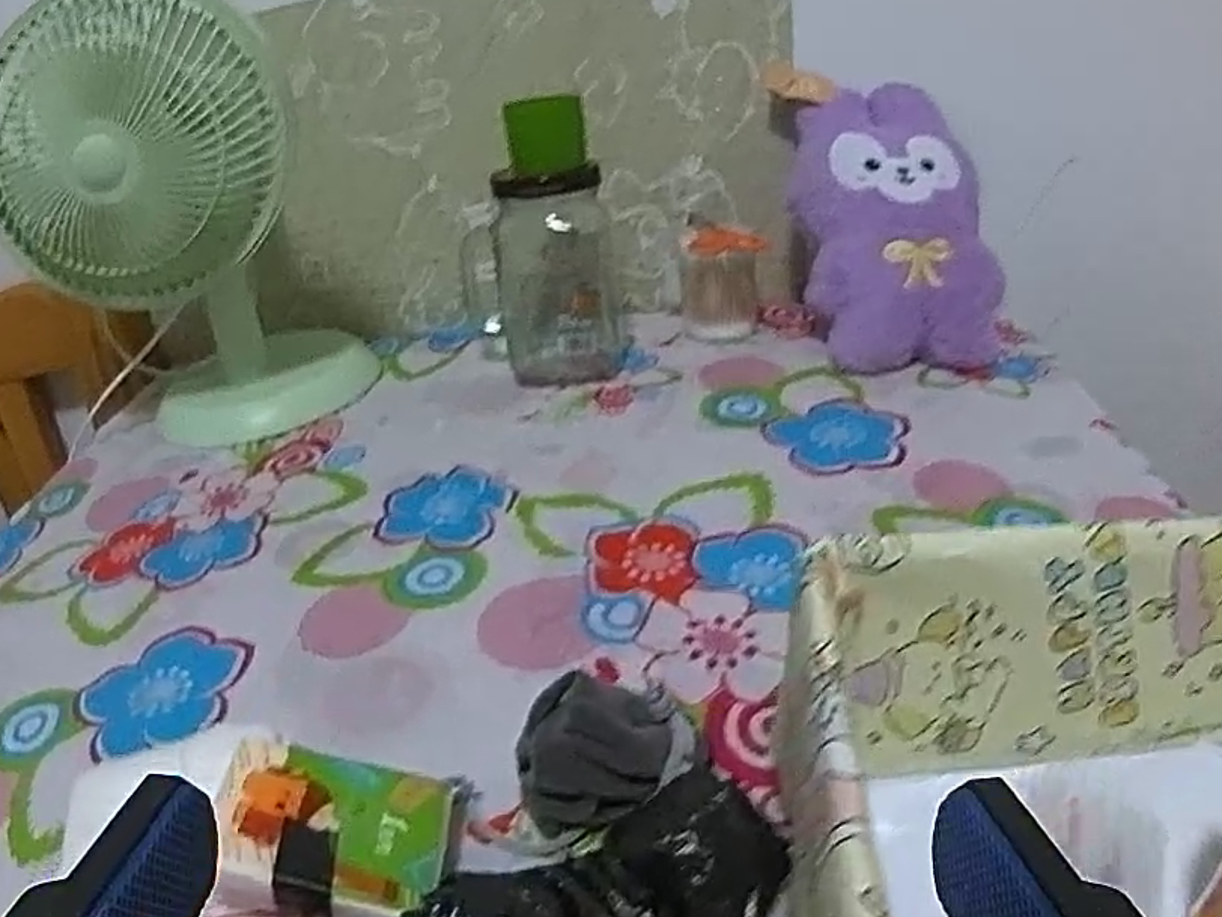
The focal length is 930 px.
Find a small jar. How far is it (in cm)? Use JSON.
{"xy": [560, 295], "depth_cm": 57.6}
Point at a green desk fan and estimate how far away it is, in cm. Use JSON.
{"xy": [125, 112], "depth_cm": 44.0}
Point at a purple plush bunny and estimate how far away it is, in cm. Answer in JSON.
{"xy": [902, 282], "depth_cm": 54.9}
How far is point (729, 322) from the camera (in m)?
0.651
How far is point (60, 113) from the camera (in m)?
0.437
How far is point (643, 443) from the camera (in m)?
0.523
